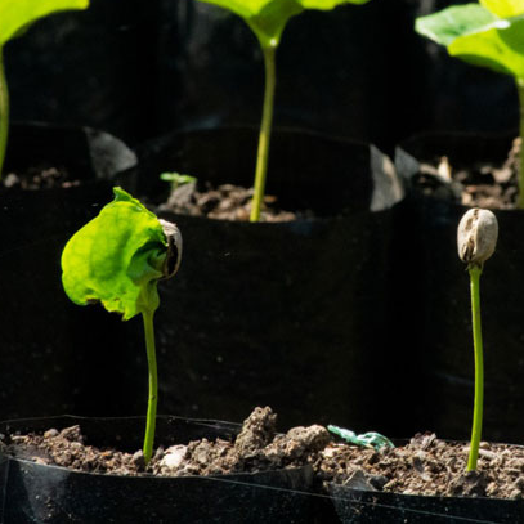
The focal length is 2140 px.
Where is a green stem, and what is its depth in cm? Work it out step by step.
Position in the image: (478, 366)
Endpoints: (475, 268), (475, 469)
Size in pixels = 469 − 268 = 201 px
Physical size ≈ 5.0 cm
Depth = focal length × physical size / size in pixels = 2140 × 5.0 / 201 = 53.2 cm
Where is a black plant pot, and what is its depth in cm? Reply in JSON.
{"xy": [131, 493], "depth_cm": 51.4}
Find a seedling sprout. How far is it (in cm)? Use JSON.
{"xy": [277, 8], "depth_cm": 65.0}
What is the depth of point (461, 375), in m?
0.667
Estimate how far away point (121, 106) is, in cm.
85.1
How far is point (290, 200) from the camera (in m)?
0.723
